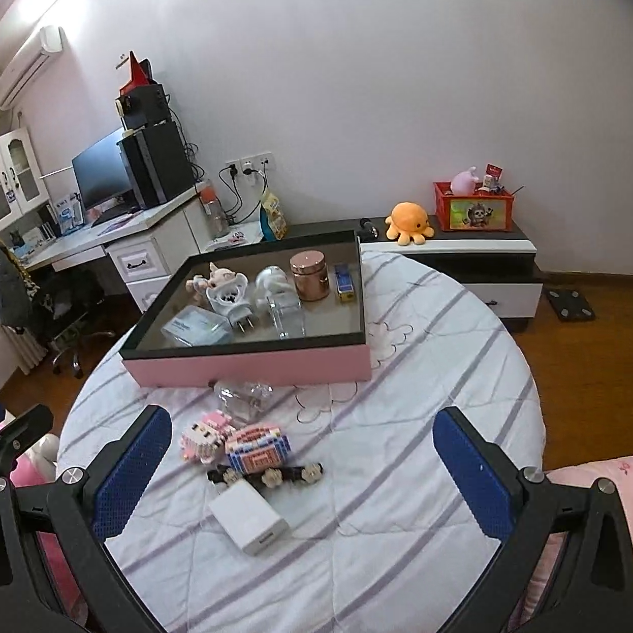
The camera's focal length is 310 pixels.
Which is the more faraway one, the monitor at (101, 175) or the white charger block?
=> The monitor
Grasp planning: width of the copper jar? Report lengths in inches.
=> Around 1.7 in
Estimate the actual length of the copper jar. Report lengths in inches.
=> Around 2.6 in
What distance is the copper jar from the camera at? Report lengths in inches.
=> Around 15.3 in
